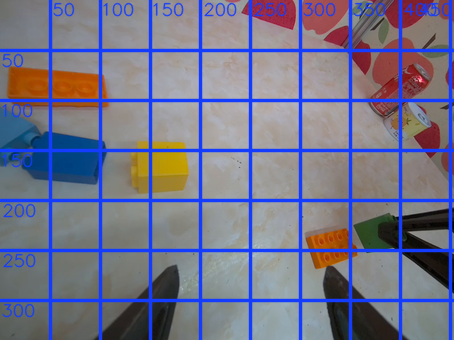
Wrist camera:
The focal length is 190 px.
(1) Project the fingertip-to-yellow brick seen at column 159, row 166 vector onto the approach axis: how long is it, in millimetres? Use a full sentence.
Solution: Along the tool axis, the yellow brick seen at column 159, row 166 sits beyond the tool tip by 78mm.
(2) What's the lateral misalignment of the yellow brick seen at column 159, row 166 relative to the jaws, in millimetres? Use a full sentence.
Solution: The lateral move that lines the hand up with the yellow brick seen at column 159, row 166 is 75mm to the left.
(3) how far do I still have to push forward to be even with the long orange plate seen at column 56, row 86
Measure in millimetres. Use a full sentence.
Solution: The gripper's remaining advance to be level with the long orange plate seen at column 56, row 86 is 120mm.
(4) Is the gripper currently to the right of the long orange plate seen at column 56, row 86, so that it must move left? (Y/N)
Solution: Y
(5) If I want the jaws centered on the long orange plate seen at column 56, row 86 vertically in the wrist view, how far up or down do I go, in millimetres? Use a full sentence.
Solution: In the tool frame, the up-or-down offset from the tool line to the long orange plate seen at column 56, row 86 is 71mm up.
